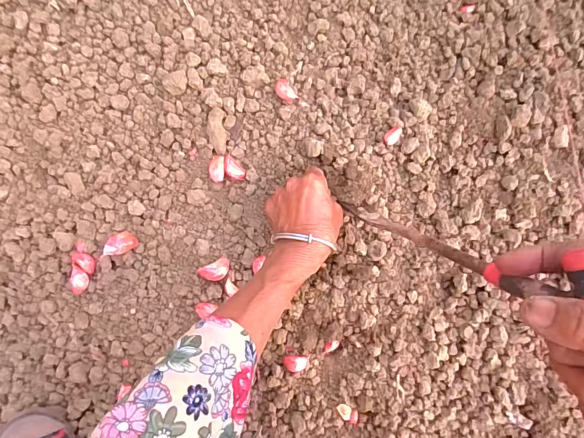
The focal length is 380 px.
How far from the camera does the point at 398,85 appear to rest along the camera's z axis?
1.590 feet

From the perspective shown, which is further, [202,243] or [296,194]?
[202,243]

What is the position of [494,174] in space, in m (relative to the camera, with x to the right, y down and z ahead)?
(0.252, -0.056, 0.485)

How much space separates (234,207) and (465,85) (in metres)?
0.329

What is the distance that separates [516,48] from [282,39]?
0.301 meters

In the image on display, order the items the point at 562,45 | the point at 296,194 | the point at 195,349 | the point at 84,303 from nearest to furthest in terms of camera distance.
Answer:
the point at 195,349
the point at 296,194
the point at 84,303
the point at 562,45

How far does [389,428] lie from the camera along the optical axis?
1.479 ft

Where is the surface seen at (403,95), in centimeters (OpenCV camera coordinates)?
(14.0, -15.4, 48.5)

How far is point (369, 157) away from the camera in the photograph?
47.8 cm

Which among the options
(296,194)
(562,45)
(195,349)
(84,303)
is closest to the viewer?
(195,349)

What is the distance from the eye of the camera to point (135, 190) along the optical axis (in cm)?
46.5

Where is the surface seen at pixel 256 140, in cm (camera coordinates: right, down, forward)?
(-4.5, -9.7, 47.5)

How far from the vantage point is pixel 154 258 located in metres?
0.459

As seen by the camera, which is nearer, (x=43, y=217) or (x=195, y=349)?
(x=195, y=349)

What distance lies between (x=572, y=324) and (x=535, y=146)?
37.4cm

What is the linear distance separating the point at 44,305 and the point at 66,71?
288 mm

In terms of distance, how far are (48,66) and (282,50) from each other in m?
0.291

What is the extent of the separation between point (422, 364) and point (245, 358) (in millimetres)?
270

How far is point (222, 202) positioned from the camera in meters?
0.474

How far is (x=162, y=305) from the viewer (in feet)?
1.508

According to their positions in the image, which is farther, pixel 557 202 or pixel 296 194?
pixel 557 202

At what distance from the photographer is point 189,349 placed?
27.7cm

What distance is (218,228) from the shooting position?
1.549 ft
